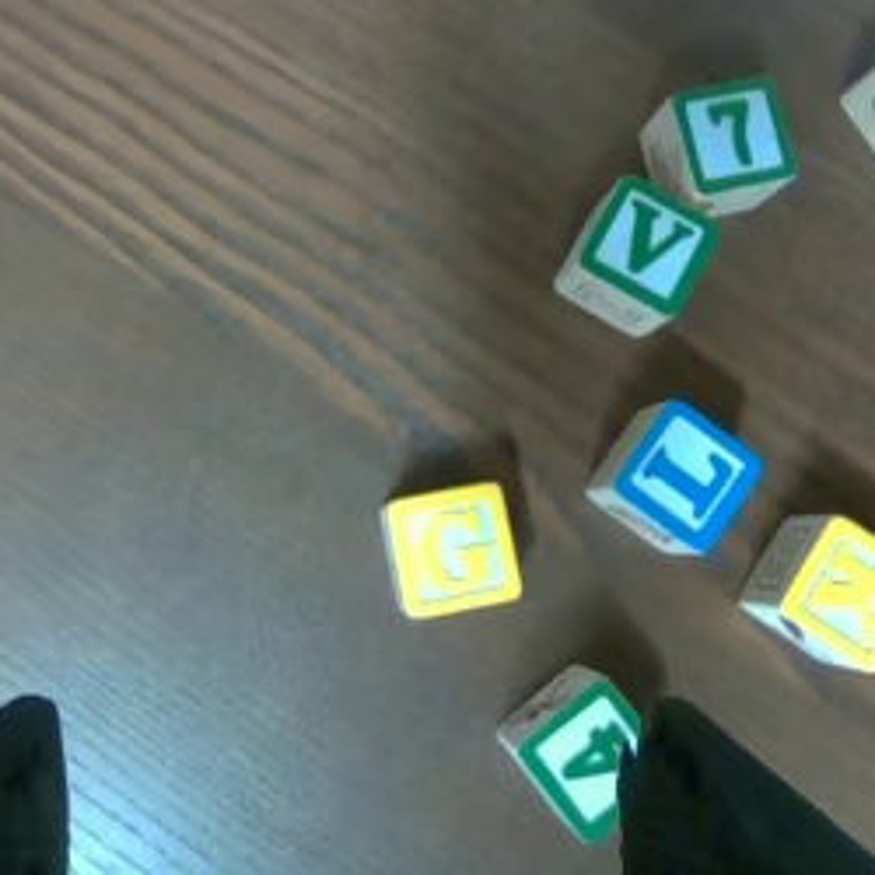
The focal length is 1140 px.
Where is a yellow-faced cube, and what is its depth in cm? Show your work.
Pixel: (449, 537)
Endpoints: (389, 563), (512, 537)
Apparent span = sqrt((512 - 389)**2 + (563 - 537)**2) = 126 px
Actual span ~ 3.2 cm
Depth = focal length * actual span / apparent span = 1140 * 3.2 / 126 = 29.0 cm
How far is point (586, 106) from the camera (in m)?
0.341
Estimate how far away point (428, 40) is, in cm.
34.3
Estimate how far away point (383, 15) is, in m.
0.343
